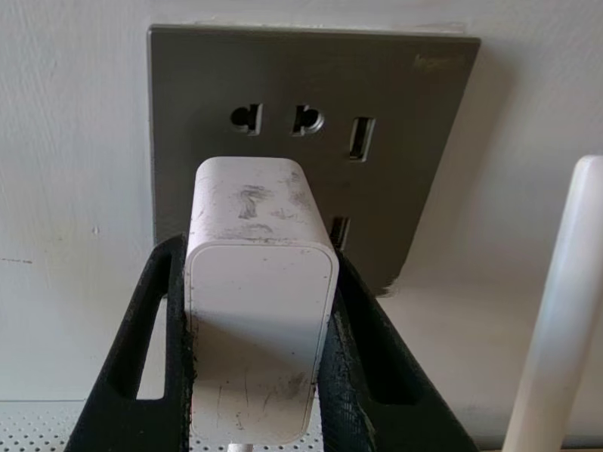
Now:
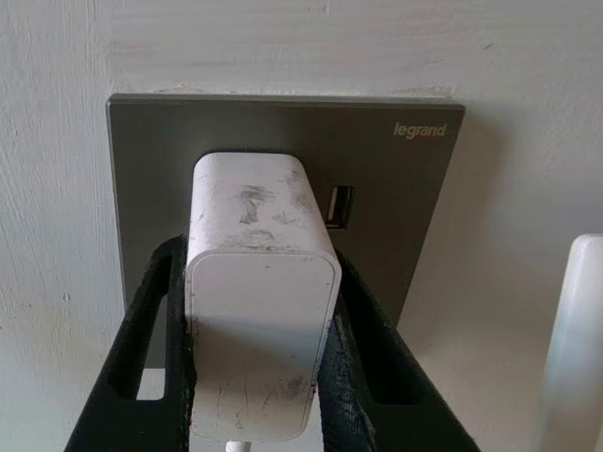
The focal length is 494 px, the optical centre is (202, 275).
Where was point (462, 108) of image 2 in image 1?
[477, 41]
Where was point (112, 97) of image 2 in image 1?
[153, 26]
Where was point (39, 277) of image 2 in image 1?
[71, 210]
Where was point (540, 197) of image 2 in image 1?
[543, 133]
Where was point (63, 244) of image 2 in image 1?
[95, 177]
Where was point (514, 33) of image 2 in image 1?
out of view
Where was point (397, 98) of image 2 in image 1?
[417, 32]
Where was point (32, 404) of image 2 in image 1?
[57, 339]
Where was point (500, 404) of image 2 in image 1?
[496, 338]
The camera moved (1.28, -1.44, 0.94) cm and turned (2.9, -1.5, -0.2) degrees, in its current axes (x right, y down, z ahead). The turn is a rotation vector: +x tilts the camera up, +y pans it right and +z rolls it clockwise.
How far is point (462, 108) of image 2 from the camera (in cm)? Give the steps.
Match in image 1: (477, 41)
Lens distortion: small
Without the rotation = (477, 41) rotated by (-2.9, 1.5, 0.2) degrees = (489, 69)
Parallax in y = 69 - 108 = -39 px
Pixels from centre = 69 - 275 = -206 px
Depth = (focal length * move down - pixels from centre * move ahead) / parallax = (494 * (-1.44) - (-206) * 0.94) / (-39) = (-711.36 - (-193.64)) / (-39) = -517.72 / (-39) = 13.3 cm
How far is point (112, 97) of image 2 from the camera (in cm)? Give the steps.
Match in image 1: (153, 26)
Lens distortion: small
Without the rotation = (153, 26) rotated by (-2.9, 1.5, 0.2) degrees = (168, 57)
Parallax in x = 168 - 112 = 56 px
Pixels from centre = 168 - 202 = -34 px
Depth = (focal length * move right - pixels from centre * move ahead) / parallax = (494 * 1.28 - (-34) * 0.94) / 56 = (632.32 - (-31.96)) / 56 = 664.28 / 56 = 11.9 cm
